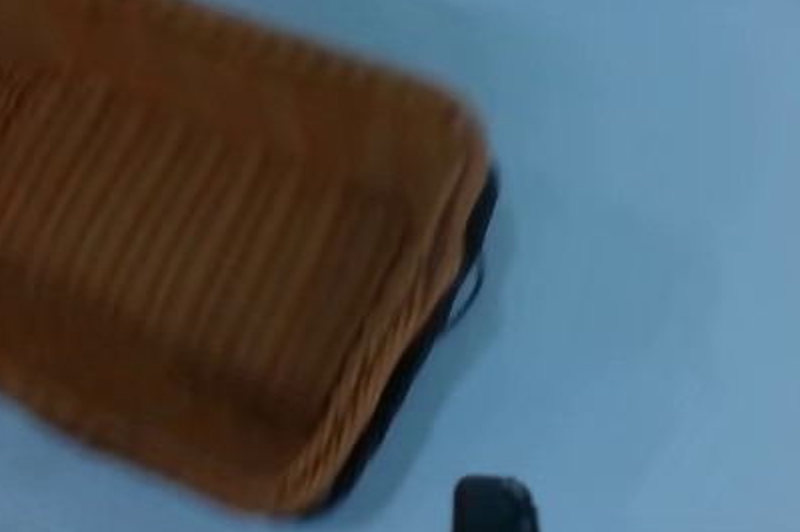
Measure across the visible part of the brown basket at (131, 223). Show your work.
Actual size: about 18.5 cm
Edges: (27, 407), (204, 4)
Size in the image = sqrt((204 - 27)^2 + (407 - 4)^2) = 440 px
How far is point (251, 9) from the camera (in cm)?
63.0
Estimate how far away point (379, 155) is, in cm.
54.8
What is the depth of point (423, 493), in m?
0.560
